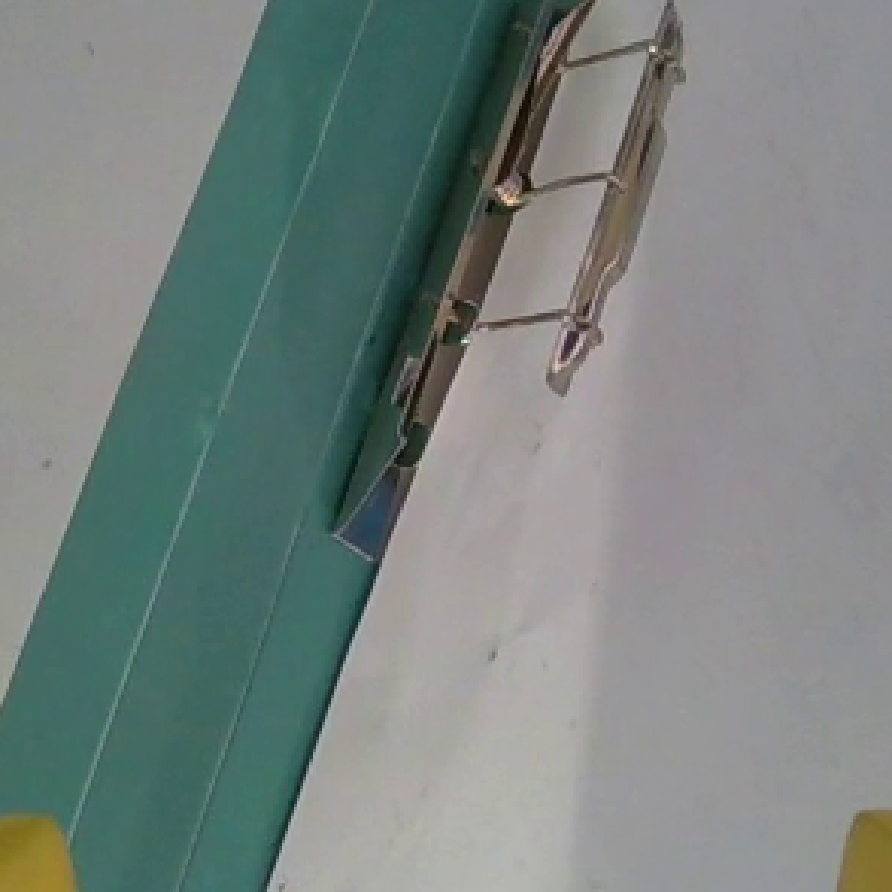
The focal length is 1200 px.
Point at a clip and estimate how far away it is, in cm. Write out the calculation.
Location: (499, 186)
Edges: (463, 171), (637, 232)
Apparent size = √((637 − 463)² + (232 − 171)²) = 184 px
Actual size ≈ 3.1 cm
Distance = focal length × actual size ÷ apparent size = 1200 × 3.1 ÷ 184 = 20.2 cm
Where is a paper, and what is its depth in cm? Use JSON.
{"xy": [726, 599], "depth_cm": 30.8}
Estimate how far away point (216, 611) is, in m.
0.182
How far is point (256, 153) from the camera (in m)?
0.171
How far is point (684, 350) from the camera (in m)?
0.268
